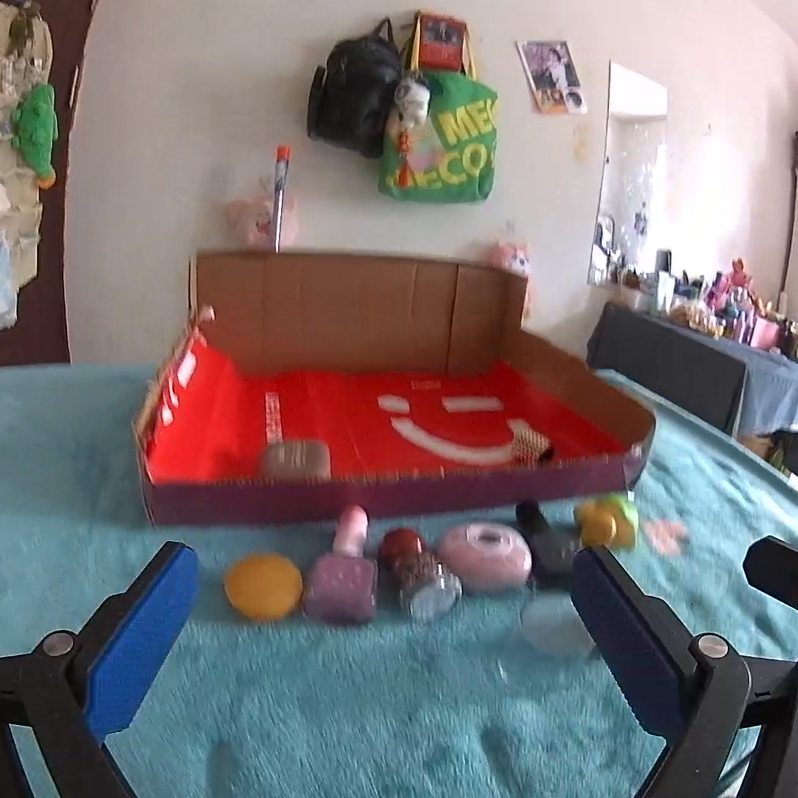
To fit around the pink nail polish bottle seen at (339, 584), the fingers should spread 1.2 inches.
